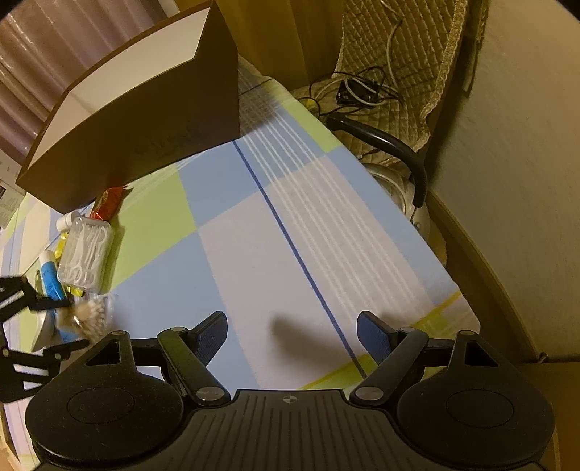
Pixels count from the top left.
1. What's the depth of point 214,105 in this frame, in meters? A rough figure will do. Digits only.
0.23
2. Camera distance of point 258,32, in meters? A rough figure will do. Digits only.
0.60
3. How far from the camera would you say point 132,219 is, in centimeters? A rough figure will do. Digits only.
29
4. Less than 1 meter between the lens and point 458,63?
Yes.
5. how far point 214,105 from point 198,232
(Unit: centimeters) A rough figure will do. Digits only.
13
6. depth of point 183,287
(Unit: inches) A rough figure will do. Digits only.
9
